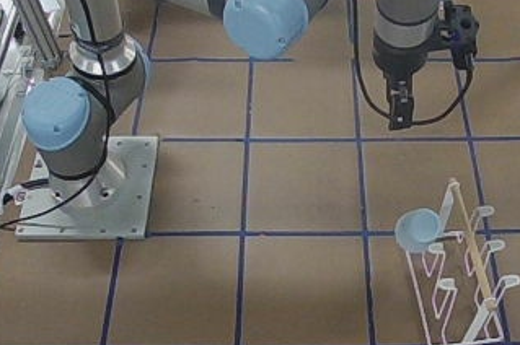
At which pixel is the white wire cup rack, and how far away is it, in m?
(458, 296), 1.111 m
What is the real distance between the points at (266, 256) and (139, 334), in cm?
27.5
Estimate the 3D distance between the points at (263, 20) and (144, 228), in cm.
67.8
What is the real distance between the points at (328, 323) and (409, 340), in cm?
14.8
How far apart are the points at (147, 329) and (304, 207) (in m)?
0.387
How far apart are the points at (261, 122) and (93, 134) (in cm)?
38.3
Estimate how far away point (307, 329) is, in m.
1.082
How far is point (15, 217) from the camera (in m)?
1.198
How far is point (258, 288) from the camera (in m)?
1.117
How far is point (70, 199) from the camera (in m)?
1.163
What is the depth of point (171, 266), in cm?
114.7
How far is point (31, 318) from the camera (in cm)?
109.0
